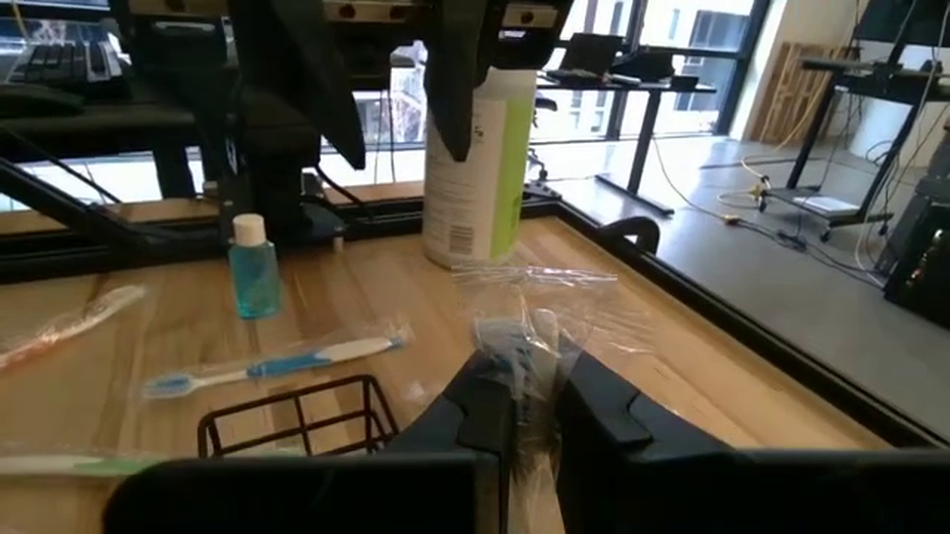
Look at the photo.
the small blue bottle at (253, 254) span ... 4in
